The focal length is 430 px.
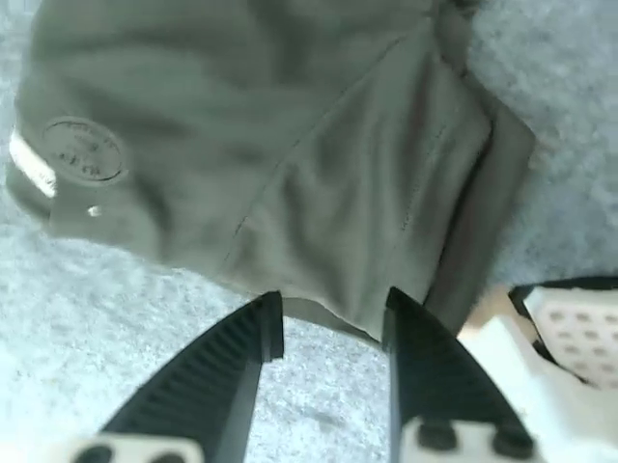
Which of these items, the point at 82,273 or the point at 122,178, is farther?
the point at 82,273

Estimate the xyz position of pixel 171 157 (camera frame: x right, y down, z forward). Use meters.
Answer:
(-0.059, -0.033, 0.191)

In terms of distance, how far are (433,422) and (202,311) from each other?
0.563 ft

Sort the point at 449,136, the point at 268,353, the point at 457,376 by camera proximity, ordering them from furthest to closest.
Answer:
the point at 449,136 > the point at 268,353 > the point at 457,376

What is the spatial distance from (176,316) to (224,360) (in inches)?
5.63

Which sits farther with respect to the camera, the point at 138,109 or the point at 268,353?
the point at 138,109

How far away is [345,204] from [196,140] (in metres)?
0.071

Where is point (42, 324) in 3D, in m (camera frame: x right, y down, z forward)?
(-0.151, 0.053, 0.251)

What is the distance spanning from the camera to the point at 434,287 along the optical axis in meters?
0.202

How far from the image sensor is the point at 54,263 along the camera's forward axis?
0.236 m

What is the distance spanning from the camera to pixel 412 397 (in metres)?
0.086

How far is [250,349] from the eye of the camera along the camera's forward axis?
0.360 ft

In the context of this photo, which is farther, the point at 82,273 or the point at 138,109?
the point at 82,273

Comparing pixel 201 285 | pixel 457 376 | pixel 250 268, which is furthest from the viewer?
pixel 201 285

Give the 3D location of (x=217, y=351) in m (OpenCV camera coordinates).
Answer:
(-0.022, 0.029, 0.106)

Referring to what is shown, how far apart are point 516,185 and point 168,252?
0.158 metres

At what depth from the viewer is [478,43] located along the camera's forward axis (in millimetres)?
172

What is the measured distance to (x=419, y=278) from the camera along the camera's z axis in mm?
195

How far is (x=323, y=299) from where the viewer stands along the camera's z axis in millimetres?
203

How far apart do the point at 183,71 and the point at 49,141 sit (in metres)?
0.064

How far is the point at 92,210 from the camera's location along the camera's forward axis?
7.70 inches

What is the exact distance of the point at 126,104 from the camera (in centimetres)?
18.5

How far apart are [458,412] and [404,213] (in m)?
0.115
